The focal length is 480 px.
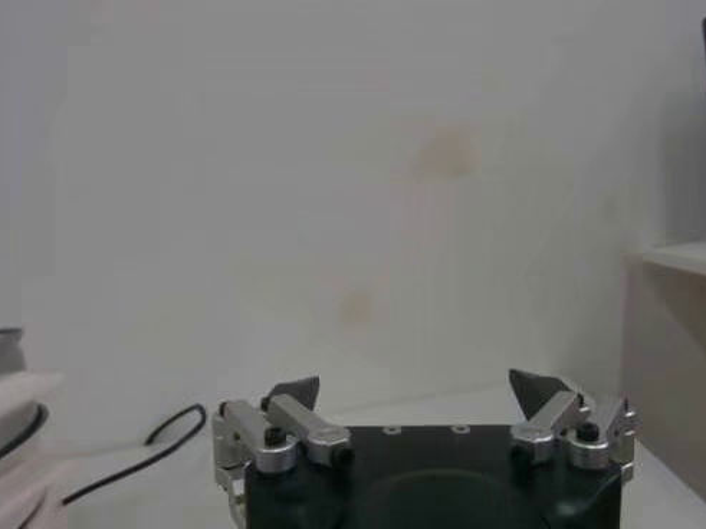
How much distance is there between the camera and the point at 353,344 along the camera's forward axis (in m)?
0.64

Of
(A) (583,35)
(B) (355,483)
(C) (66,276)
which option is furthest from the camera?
(C) (66,276)

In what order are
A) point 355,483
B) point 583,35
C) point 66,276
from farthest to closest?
1. point 66,276
2. point 583,35
3. point 355,483

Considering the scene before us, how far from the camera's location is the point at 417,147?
1.969 ft

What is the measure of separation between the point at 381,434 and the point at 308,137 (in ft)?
1.63

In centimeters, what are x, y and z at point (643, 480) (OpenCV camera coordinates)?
(24.6, 18.3, 37.5)

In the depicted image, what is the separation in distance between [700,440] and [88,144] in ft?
3.00

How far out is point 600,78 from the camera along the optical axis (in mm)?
581

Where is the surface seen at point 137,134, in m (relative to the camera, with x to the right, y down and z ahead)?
(-0.264, -0.160, 0.608)

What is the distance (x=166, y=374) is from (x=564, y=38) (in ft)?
2.22

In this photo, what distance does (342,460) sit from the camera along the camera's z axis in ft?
0.47

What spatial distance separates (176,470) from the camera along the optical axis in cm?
57.7

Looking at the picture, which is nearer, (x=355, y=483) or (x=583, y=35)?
(x=355, y=483)

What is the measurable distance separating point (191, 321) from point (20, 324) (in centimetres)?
22.4

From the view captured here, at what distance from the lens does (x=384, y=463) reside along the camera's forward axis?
142mm

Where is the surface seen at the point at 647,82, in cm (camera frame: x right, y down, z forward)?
(38.0, -23.5, 58.0)

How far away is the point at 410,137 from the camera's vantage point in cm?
59.8

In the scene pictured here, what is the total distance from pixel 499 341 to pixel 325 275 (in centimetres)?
25.3

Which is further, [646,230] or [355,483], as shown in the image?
[646,230]

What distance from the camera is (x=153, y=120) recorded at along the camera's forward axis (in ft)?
1.98

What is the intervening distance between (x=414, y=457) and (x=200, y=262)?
535mm

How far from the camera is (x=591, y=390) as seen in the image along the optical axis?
63.8 centimetres

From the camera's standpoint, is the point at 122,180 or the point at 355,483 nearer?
the point at 355,483
